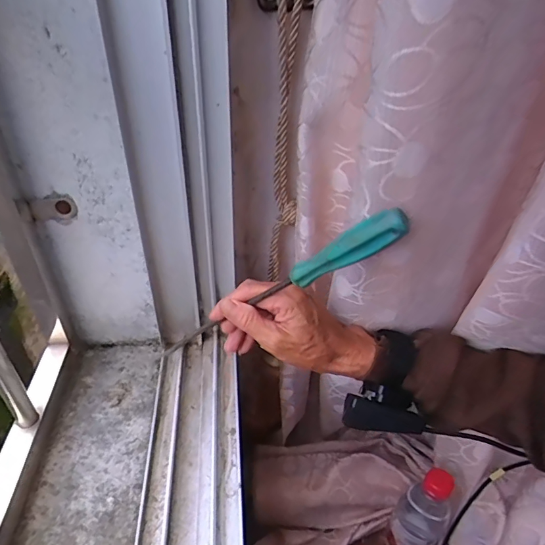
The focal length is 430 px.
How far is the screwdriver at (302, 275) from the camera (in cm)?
38.3
